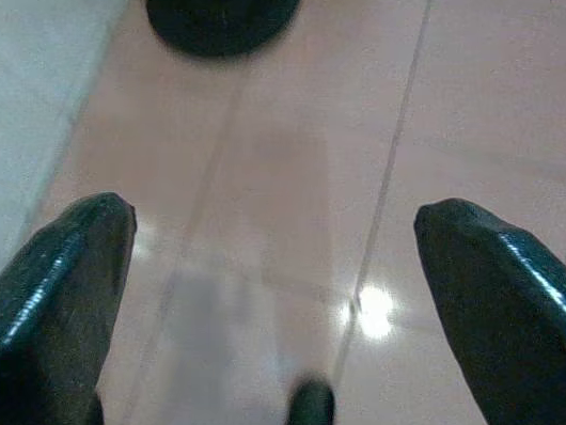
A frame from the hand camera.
What is the distance between the camera and the point at <56, 289> (centimetres)? Just the number.

6.2

What depth would a depth sensor at the camera report for the point at <484, 219> (centimetres)? Just the number.

8.3

Estimate how far from the lens the point at <367, 252> is. In centimetres, please. Just the number.

67.6

